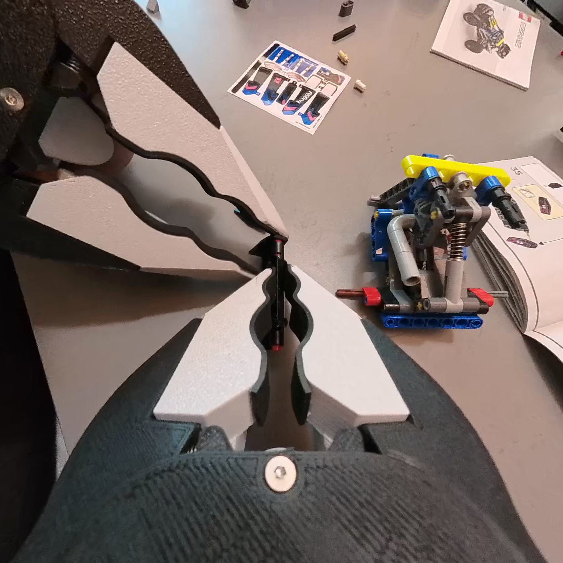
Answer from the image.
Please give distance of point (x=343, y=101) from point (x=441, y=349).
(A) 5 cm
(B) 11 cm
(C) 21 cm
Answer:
C
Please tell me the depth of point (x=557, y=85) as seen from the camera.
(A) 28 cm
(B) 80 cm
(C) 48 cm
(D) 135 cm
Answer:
A
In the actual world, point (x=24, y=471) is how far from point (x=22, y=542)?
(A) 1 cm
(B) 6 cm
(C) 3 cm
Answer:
C
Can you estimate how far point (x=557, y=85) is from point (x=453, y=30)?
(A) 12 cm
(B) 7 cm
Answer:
A
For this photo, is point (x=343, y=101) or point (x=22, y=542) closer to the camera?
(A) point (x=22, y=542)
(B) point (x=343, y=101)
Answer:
A
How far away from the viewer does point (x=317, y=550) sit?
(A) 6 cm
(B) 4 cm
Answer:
B
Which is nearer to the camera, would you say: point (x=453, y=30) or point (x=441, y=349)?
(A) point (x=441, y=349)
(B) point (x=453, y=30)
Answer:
A
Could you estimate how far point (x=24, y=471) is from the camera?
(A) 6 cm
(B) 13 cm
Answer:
B
